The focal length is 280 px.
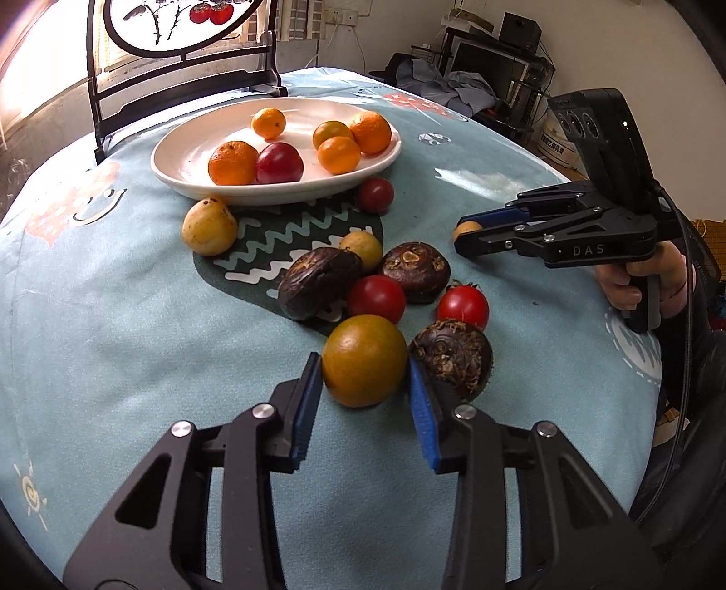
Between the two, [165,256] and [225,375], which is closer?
[225,375]

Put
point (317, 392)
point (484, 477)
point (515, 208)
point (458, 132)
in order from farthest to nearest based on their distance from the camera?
1. point (458, 132)
2. point (515, 208)
3. point (317, 392)
4. point (484, 477)

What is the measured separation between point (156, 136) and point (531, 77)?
1471 millimetres

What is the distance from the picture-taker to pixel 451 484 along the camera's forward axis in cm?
10.4

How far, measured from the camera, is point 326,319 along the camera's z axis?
0.501 ft

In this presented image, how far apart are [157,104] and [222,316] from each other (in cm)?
46.0

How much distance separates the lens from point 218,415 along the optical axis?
0.109m

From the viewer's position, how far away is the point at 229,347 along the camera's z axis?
0.432 feet

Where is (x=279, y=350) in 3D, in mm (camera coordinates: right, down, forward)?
(-43, 32, 136)

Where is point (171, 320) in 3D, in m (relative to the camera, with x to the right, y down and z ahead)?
(-0.111, 0.019, 0.133)

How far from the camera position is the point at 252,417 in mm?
71

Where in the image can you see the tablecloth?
(114,318)

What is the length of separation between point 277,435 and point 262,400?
55mm

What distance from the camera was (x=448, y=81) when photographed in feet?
3.331

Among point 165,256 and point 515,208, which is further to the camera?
point 515,208

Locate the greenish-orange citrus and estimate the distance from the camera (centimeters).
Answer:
(364, 360), 10.5 centimeters

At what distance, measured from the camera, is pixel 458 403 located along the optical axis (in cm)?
8.1

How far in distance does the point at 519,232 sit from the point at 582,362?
0.353 feet

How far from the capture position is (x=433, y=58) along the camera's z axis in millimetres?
1134
